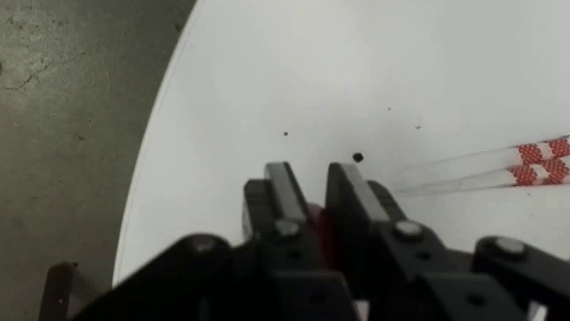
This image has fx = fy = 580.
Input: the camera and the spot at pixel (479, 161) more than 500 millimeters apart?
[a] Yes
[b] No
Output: [b] No
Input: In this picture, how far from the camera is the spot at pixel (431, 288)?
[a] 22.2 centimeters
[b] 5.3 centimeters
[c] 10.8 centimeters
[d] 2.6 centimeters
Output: [c] 10.8 centimeters
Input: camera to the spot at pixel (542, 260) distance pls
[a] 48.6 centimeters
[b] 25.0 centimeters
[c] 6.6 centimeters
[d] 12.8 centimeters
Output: [d] 12.8 centimeters
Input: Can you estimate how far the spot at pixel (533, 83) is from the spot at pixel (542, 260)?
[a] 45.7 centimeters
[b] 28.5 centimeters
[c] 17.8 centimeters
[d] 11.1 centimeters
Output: [c] 17.8 centimeters
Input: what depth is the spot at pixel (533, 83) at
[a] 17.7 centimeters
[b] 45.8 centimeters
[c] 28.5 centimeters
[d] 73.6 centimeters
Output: [c] 28.5 centimeters
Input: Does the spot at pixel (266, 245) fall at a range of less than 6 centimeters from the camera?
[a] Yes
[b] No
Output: [b] No
